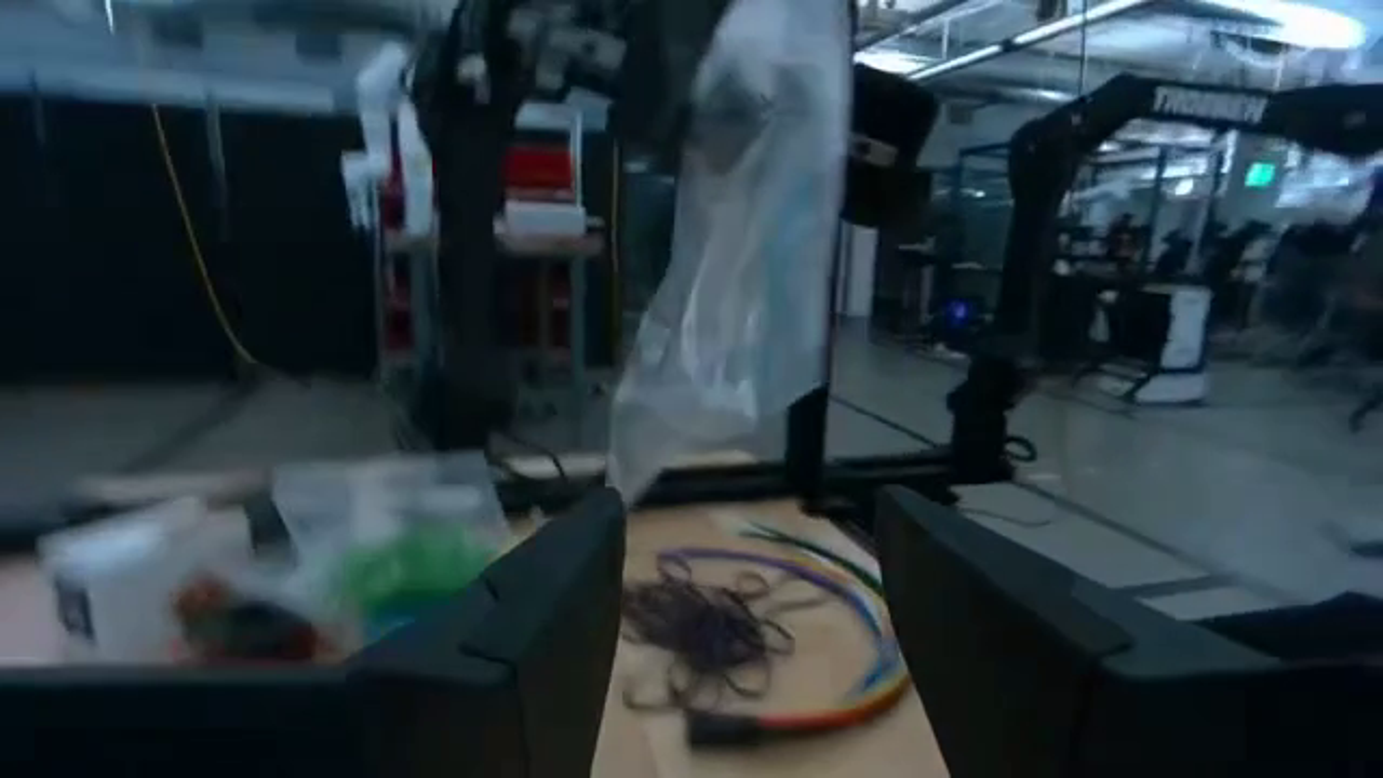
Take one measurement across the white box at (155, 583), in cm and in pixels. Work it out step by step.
True size ≈ 9.9 cm
Opposite edges: (136, 513), (174, 650)
Size in pixels = √((174 − 136)² + (650 − 513)²) = 142 px
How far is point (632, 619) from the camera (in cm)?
50.7
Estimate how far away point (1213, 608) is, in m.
2.076
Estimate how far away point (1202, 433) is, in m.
4.033
